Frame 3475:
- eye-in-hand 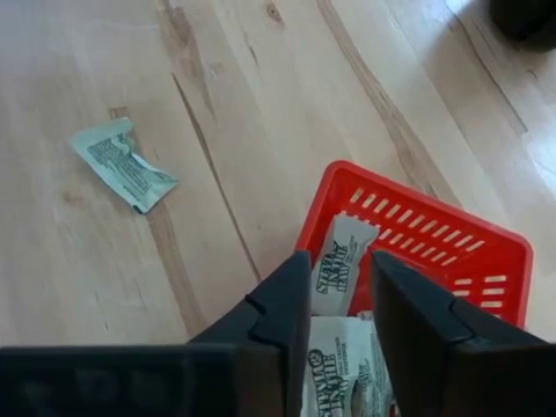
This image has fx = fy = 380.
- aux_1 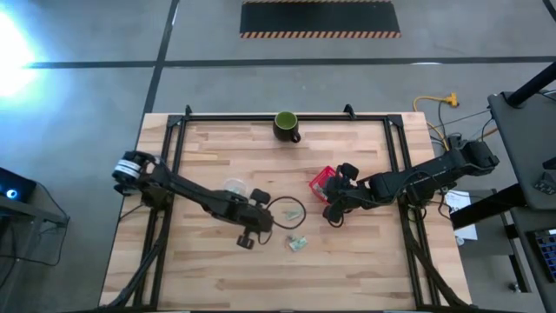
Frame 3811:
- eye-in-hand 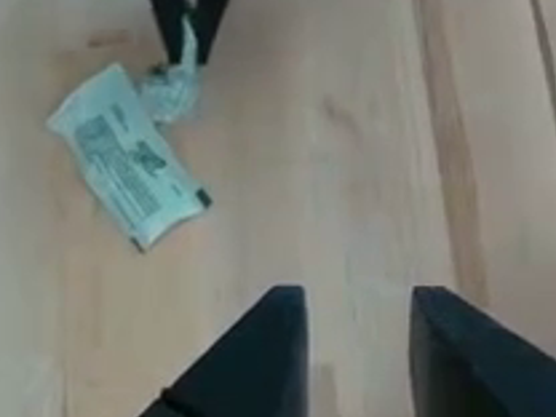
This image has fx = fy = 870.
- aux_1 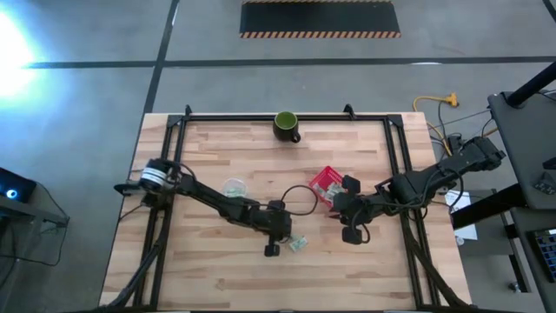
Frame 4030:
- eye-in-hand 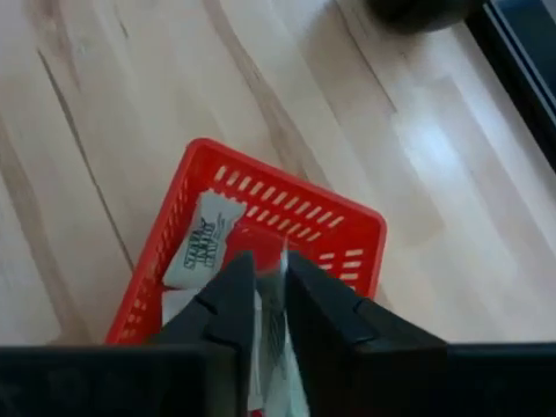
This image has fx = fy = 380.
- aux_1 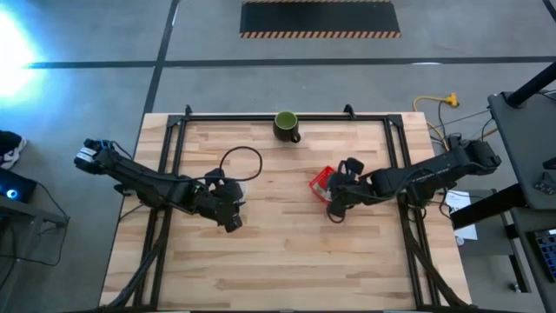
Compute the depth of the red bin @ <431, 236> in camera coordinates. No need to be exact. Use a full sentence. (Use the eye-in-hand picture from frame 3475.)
The camera depth at the red bin @ <431, 236> is 20 centimetres.
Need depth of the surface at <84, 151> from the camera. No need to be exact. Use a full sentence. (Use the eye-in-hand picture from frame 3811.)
The surface at <84, 151> lies at roughly 30 centimetres from the camera.
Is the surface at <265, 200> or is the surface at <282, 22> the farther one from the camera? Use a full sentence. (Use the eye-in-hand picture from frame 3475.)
Seen from the camera, of the surface at <265, 200> and the surface at <282, 22> the further one is the surface at <282, 22>.
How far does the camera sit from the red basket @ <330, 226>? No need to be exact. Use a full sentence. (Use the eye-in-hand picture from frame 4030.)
The estimated depth of the red basket @ <330, 226> from the camera is 22 centimetres.
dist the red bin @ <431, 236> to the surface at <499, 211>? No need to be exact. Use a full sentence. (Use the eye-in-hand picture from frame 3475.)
Between the red bin @ <431, 236> and the surface at <499, 211>, the distance is 8 centimetres.
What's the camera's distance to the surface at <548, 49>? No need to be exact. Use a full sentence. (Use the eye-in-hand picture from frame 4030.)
The distance from the camera to the surface at <548, 49> is 37 centimetres.
